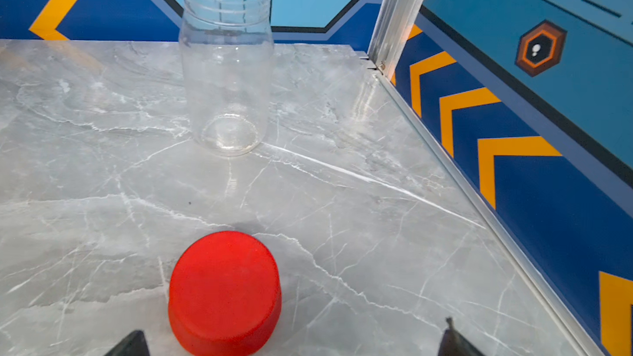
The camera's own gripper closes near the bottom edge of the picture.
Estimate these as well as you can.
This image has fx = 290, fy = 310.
How far is the fingertip position from the empty open jar at pixel (225, 60)?
[A] 39 mm [B] 86 mm [C] 188 mm

C

